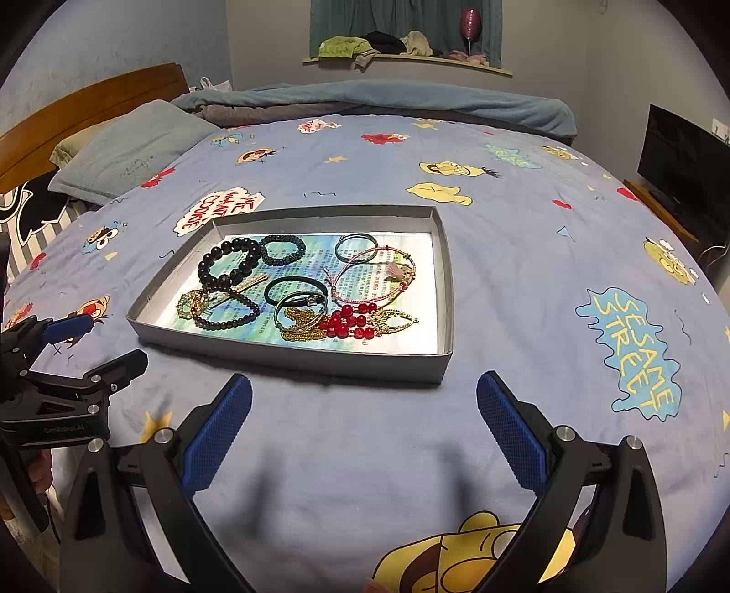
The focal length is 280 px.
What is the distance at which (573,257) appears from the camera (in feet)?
0.887

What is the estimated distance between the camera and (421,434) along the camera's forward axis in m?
0.153

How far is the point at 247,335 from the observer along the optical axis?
22.3cm

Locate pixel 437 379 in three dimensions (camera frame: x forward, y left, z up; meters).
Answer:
(0.174, -0.049, -0.053)

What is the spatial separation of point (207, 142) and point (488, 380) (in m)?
1.087

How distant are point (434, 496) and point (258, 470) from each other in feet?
0.349

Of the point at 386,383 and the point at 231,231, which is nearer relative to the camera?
the point at 386,383

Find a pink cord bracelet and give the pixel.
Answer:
[378,278]

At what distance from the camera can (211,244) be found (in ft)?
1.094

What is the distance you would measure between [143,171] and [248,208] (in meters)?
0.566

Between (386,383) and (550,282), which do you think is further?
(550,282)

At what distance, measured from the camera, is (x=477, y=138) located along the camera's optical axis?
667 millimetres

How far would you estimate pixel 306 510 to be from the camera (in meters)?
0.124

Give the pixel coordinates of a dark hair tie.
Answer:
[297,292]

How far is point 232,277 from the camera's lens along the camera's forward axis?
0.272 meters

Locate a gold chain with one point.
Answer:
[300, 326]

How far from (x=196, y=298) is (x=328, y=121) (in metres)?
0.864

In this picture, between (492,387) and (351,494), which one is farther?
(351,494)

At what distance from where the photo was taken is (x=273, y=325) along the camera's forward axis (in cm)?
22.9

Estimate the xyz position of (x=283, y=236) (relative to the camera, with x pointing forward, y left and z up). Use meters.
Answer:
(0.326, 0.094, 0.075)
